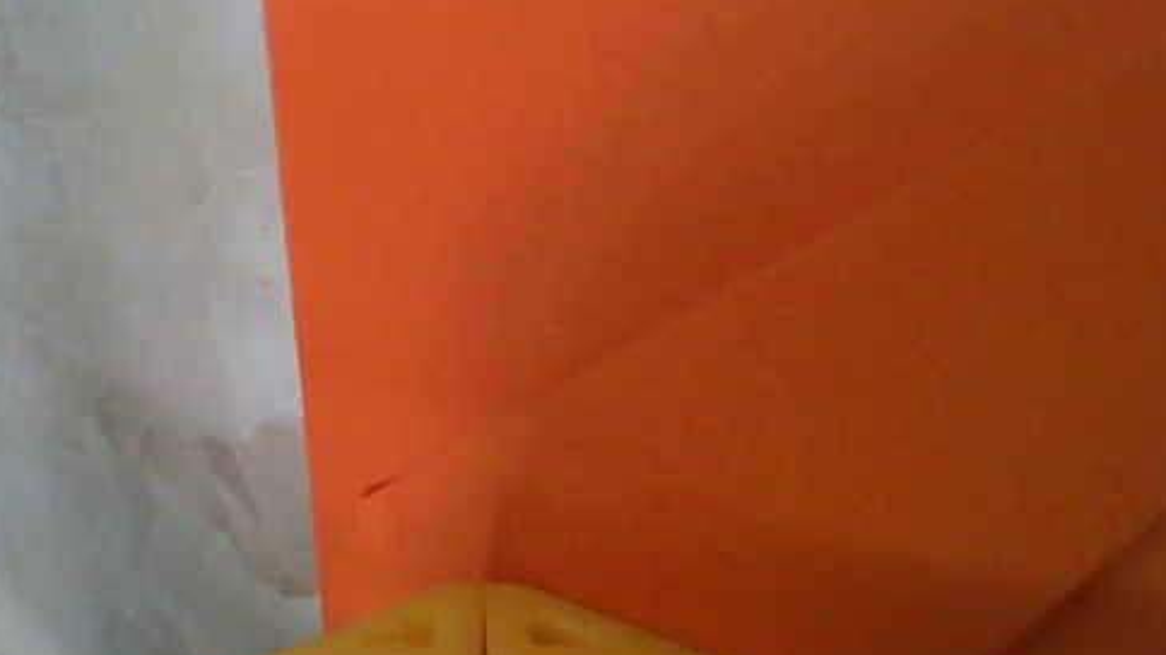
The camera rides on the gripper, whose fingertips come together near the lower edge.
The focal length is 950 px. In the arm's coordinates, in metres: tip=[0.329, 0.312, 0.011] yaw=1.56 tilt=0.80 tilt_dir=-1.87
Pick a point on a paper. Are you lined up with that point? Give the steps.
Paper: at (728, 311)
Going straight down, the gripper lands at: (497, 628)
Error right in the image ≈ 0.025 m
Error up in the image ≈ 0.038 m
Image right, in the arm's axes = (cos(yaw), sin(yaw)) = (cos(1.56), sin(1.56)) = (0.011, 1.000)
Image up, in the arm's axes = (-sin(yaw), cos(yaw)) = (-1.000, 0.011)
Move = error right * image right + error up * image up = 0.025 * (0.011, 1.000) + 0.038 * (-1.000, 0.011) = (-0.038, 0.025) m
New position = tip + move = (0.329, 0.312) + (-0.038, 0.025) = (0.291, 0.337) m
Distance to move = sqrt((-0.038)^2 + 0.025^2) = 0.045 m
Lined up (within 0.02 m)? 0.045 >= 0.02, so no
